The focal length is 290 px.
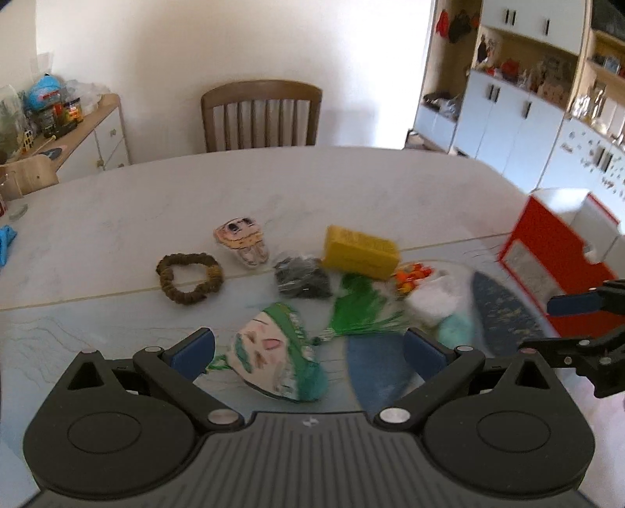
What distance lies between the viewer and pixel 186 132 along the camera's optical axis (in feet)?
3.28

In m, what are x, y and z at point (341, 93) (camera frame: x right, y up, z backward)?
(0.130, 0.702, -1.094)

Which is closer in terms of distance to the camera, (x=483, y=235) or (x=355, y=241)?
(x=355, y=241)

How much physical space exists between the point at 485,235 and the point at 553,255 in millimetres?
133

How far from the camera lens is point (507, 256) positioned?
322 mm

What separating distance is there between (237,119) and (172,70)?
12.99 inches

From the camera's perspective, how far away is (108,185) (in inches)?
15.61

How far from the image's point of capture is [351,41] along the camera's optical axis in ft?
3.05

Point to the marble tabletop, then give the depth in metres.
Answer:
(352, 184), 0.436 metres

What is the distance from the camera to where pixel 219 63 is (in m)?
0.86

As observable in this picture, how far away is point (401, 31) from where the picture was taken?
3.043ft

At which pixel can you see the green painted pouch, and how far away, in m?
(277, 364), 0.183 m

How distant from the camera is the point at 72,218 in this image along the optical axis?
1.084 feet

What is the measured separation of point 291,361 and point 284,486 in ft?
0.49

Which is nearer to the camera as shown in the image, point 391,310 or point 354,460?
point 354,460

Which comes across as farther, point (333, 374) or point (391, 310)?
point (391, 310)

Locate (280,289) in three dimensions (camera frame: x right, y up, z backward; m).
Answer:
(-0.027, -0.026, -0.252)

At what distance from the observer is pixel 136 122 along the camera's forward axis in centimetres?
89.1

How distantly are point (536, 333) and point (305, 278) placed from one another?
27.0 centimetres
